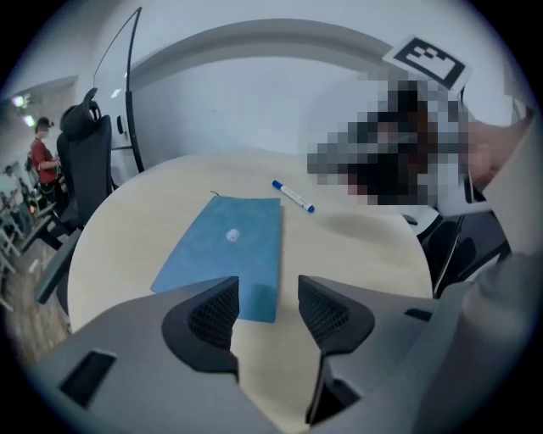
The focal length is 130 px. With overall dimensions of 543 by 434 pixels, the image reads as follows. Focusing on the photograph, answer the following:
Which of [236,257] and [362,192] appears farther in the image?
[236,257]

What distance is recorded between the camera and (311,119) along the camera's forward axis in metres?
0.645

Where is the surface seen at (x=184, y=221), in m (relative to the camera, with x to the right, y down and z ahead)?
(-0.166, 0.011, 0.216)

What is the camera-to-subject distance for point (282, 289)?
0.473ft

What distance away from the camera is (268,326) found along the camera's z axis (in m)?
0.109

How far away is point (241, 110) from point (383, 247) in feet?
3.255

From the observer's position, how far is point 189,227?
0.201 m

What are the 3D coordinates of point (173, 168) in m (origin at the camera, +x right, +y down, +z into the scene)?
(-0.413, -0.201, 0.444)

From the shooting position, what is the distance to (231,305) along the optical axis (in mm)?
79

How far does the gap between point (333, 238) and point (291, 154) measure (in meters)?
0.714

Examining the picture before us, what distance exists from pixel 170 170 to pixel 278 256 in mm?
530

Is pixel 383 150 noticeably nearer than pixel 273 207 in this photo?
Yes

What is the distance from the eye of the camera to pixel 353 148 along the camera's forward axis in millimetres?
94

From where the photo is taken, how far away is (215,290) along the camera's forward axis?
6.8 cm

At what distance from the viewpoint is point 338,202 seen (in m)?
0.336

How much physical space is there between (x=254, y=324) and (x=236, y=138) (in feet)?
3.260

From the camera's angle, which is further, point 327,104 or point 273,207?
point 327,104
